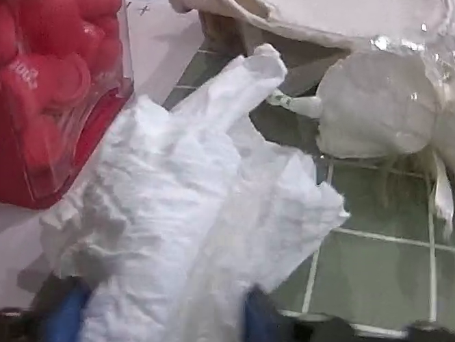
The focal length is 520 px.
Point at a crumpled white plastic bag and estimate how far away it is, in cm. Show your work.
Position in the image: (198, 203)
Edges: (83, 177), (273, 289)
Size in pixels = √((273 − 83)² + (289 − 177)²) = 221 px
Real size ≈ 6.1 cm
Distance from the camera = focal length × real size ÷ size in pixels = 520 × 6.1 ÷ 221 = 14.4 cm
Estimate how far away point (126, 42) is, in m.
0.28
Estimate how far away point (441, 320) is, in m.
0.16
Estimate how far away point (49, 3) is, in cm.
20.7
